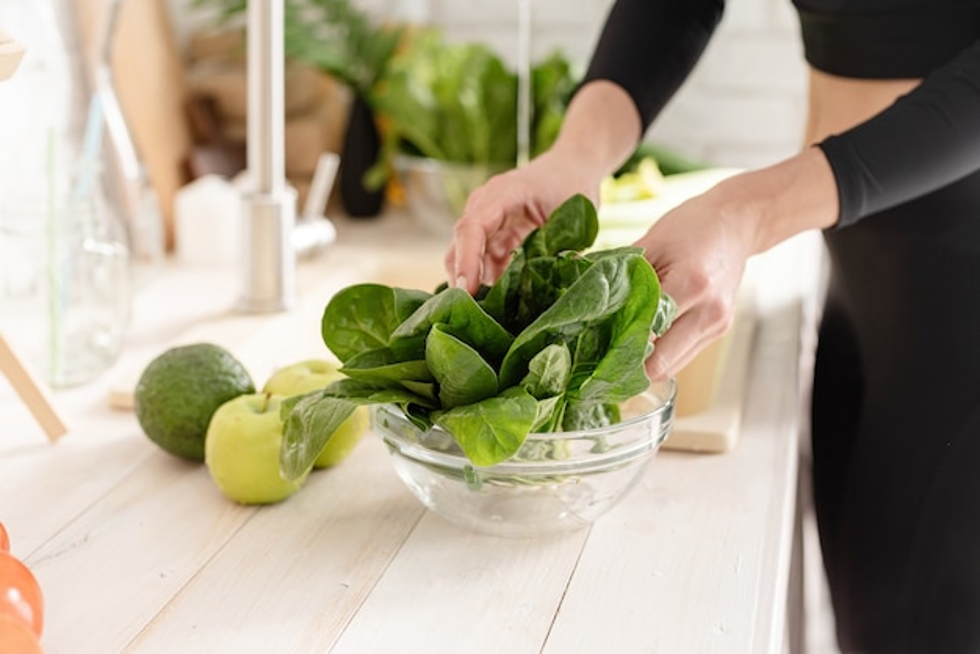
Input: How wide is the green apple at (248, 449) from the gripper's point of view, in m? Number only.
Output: 0.07
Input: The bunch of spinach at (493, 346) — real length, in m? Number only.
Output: 0.25
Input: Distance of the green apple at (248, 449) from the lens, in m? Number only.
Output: 1.36
